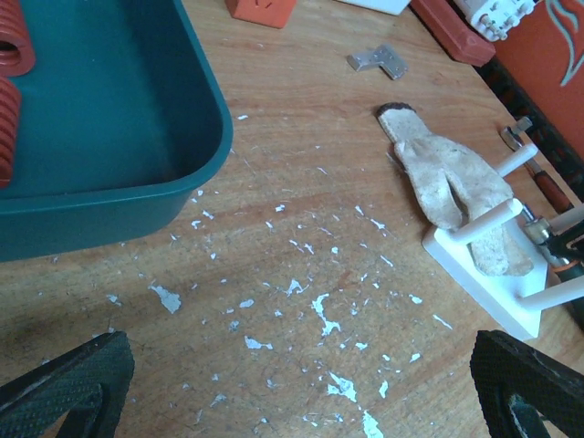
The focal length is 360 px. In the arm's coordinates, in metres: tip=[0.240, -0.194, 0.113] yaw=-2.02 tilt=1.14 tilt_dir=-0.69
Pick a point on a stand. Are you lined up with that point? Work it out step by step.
Stand: pixel (497, 294)
Spot straight below the gripper: (205, 406)
Gap right in the image ≈ 0.226 m
Gap up in the image ≈ 0.100 m
Image right, in the arm's axes = (cos(yaw), sin(yaw)) = (cos(-2.02), sin(-2.02)) = (-0.434, -0.901)
Image up, in the arm's axes = (-sin(yaw), cos(yaw)) = (0.901, -0.434)
Move = gap right × image right + gap up × image up = 0.226 × (-0.434, -0.901) + 0.100 × (0.901, -0.434) = (-0.008, -0.247) m
Goal = tip + move = (0.240, -0.194) + (-0.008, -0.247) = (0.232, -0.441) m
Length of the move = √((-0.008)² + (-0.247)²) = 0.247 m
Lined up (within 0.02 m)? 0.247 ≥ 0.02, so no
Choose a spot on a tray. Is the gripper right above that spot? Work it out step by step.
Tray: pixel (110, 211)
Spot straight below the gripper: (205, 406)
Gap right in the image ≈ -0.061 m
Gap up in the image ≈ 0.055 m
Image right, in the arm's axes = (cos(yaw), sin(yaw)) = (cos(-2.02), sin(-2.02)) = (-0.434, -0.901)
Image up, in the arm's axes = (-sin(yaw), cos(yaw)) = (0.901, -0.434)
Move = gap right × image right + gap up × image up = -0.061 × (-0.434, -0.901) + 0.055 × (0.901, -0.434) = (0.076, 0.031) m
Goal = tip + move = (0.240, -0.194) + (0.076, 0.031) = (0.316, -0.163) m
Length of the move = √(0.076² + 0.031²) = 0.082 m
Lined up (within 0.02 m)? 0.082 ≥ 0.02, so no
